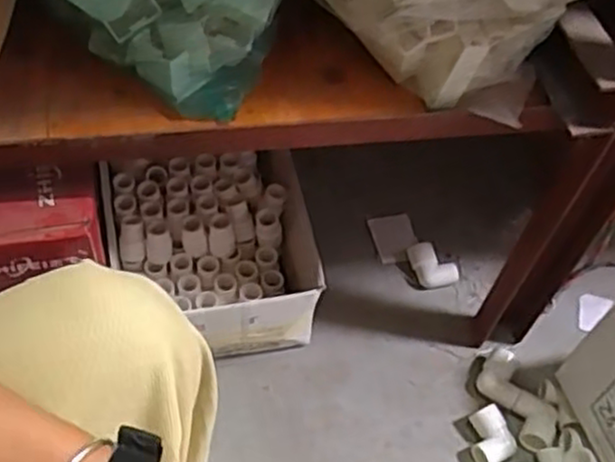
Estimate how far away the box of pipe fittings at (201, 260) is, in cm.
85.5
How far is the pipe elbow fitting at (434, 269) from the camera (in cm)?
89.5
